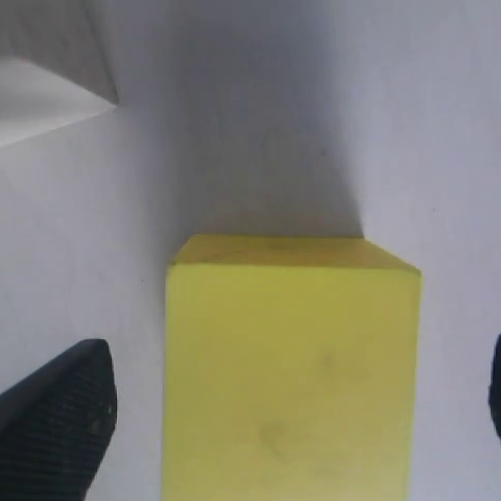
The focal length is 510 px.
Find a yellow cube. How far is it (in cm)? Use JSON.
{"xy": [292, 331], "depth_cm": 11.8}
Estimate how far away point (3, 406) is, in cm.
8.6
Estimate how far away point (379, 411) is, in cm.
12.2
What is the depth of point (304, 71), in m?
0.173
